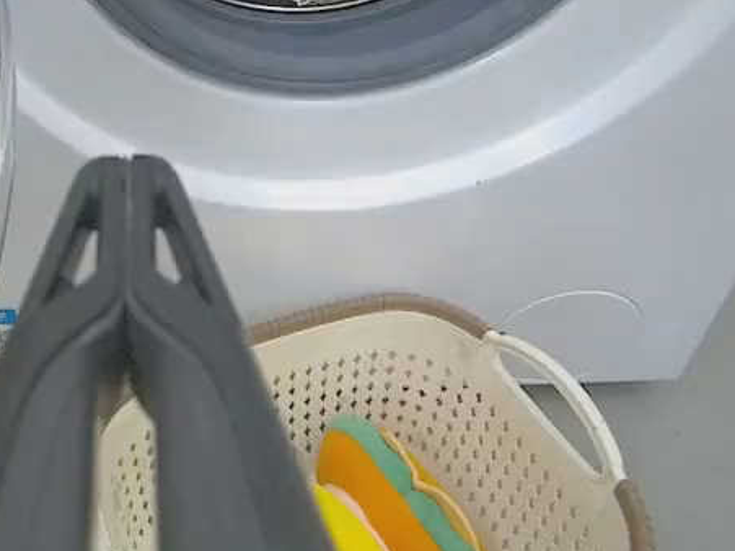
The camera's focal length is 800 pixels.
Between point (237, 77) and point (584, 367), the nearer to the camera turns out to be point (237, 77).
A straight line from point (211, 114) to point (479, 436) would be 29.7 cm long.
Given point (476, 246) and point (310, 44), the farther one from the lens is point (476, 246).
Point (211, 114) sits 49.8 cm from the camera.
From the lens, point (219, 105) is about 49.5 cm away.
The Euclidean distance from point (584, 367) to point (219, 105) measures 38.7 cm.
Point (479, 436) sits 62.4 cm from the camera.
